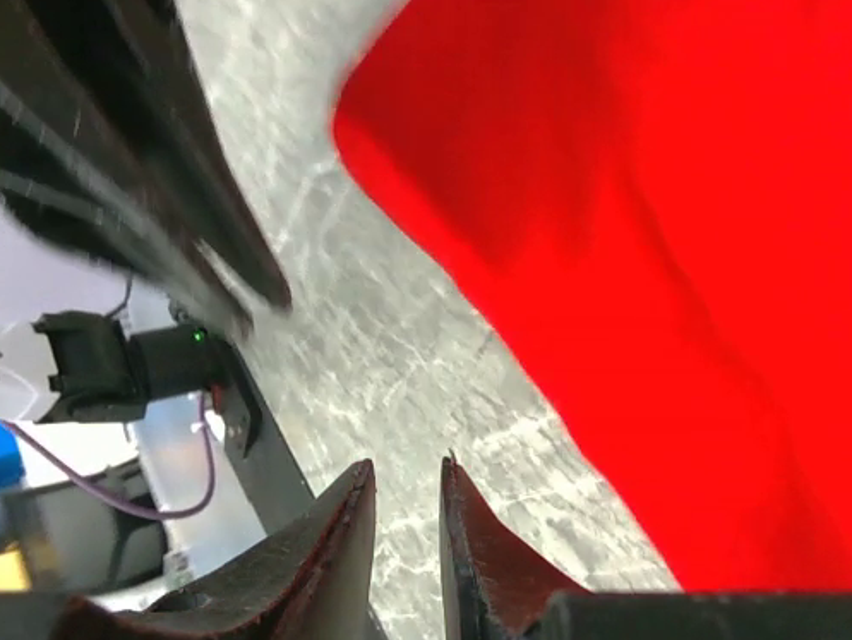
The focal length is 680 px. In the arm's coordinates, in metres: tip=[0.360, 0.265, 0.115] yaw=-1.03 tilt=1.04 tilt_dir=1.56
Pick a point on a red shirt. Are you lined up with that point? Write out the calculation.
Red shirt: at (691, 242)
Going straight down, the gripper lands at: (661, 389)
Error right in the image ≈ 0.001 m
Error up in the image ≈ 0.042 m
Image right, in the arm's axes = (cos(yaw), sin(yaw)) = (cos(-1.03), sin(-1.03)) = (0.515, -0.857)
Image up, in the arm's axes = (-sin(yaw), cos(yaw)) = (0.857, 0.515)
Move = error right * image right + error up * image up = 0.001 * (0.515, -0.857) + 0.042 * (0.857, 0.515) = (0.037, 0.021) m
Goal = tip + move = (0.360, 0.265) + (0.037, 0.021) = (0.397, 0.286) m
Distance to move = sqrt(0.037^2 + 0.021^2) = 0.043 m
Lined up (within 0.02 m)? 0.043 >= 0.02, so no
